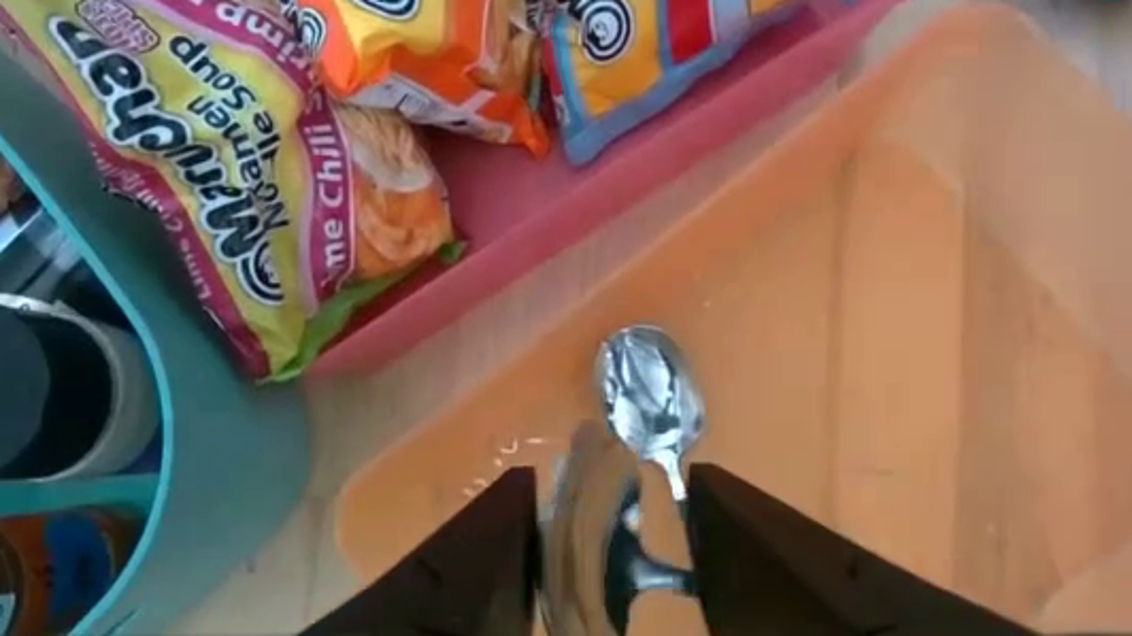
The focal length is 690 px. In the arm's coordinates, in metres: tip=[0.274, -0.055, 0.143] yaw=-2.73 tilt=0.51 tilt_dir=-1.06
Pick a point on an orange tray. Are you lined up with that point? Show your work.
Orange tray: at (964, 339)
Where the gripper would land: (592, 480)
Gap right in the picture ≈ 0.132 m
Gap up in the picture ≈ 0.049 m
Picture right, in the arm's axes = (cos(yaw), sin(yaw)) = (cos(-2.73), sin(-2.73)) = (-0.916, -0.400)
Picture up, in the arm's axes = (-sin(yaw), cos(yaw)) = (0.400, -0.916)
Move = gap right × picture right + gap up × picture up = 0.132 × (-0.916, -0.400) + 0.049 × (0.400, -0.916) = (-0.101, -0.098) m
Target = tip + move = (0.274, -0.055) + (-0.101, -0.098) = (0.173, -0.153) m
Length of the move = √((-0.101)² + (-0.098)²) = 0.141 m
Lined up (within 0.02 m)? 0.141 ≥ 0.02, so no
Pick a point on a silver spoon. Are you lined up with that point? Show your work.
Silver spoon: at (639, 411)
Where the gripper would land: (592, 480)
Gap right in the picture ≈ 0.016 m
Gap up in the picture ≈ 0.024 m
Picture right, in the arm's axes = (cos(yaw), sin(yaw)) = (cos(-2.73), sin(-2.73)) = (-0.916, -0.400)
Picture up, in the arm's axes = (-sin(yaw), cos(yaw)) = (0.400, -0.916)
Move = gap right × picture right + gap up × picture up = 0.016 × (-0.916, -0.400) + 0.024 × (0.400, -0.916) = (-0.005, -0.028) m
Target = tip + move = (0.274, -0.055) + (-0.005, -0.028) = (0.269, -0.083) m
Length of the move = √((-0.005)² + (-0.028)²) = 0.028 m
Lined up (within 0.02 m)? 0.028 ≥ 0.02, so no
